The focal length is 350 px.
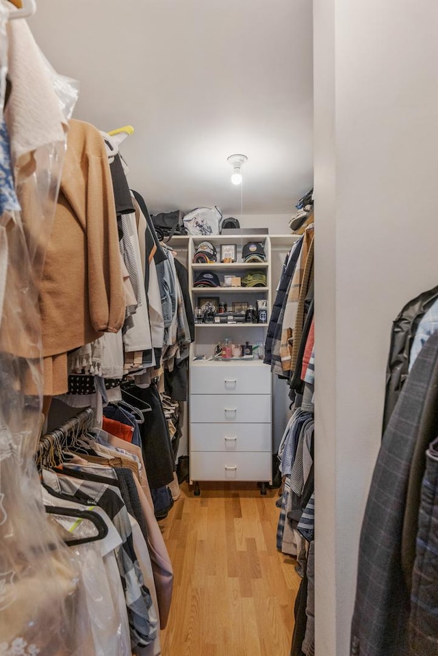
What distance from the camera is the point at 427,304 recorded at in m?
0.65

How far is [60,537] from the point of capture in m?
0.65

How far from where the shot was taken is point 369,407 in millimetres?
739

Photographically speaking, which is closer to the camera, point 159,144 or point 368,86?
point 368,86

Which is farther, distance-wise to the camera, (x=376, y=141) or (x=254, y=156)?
(x=254, y=156)

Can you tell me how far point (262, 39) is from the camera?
1155 mm

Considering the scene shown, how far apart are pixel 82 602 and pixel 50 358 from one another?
410 mm

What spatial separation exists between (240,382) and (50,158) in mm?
2255

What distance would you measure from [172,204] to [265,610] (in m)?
2.58

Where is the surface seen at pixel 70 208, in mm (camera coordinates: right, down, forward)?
(-274, -221, 646)

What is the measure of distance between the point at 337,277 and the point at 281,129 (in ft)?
4.28

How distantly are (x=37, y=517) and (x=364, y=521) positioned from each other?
497 millimetres

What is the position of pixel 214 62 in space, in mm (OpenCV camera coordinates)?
(-16, -959, 1263)

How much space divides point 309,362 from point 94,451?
719 mm

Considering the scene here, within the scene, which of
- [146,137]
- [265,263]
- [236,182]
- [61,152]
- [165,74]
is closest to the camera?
[61,152]

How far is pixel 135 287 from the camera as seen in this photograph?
3.40ft

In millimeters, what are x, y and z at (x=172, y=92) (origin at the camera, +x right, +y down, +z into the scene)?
(-191, -960, 1426)

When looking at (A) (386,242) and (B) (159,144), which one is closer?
(A) (386,242)

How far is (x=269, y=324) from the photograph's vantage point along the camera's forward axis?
1.63 meters

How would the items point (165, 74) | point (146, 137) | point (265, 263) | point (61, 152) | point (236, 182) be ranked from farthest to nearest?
1. point (265, 263)
2. point (236, 182)
3. point (146, 137)
4. point (165, 74)
5. point (61, 152)

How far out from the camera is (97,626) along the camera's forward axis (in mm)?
648

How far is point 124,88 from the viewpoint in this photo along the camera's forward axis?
1.41 m

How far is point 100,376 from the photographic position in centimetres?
95
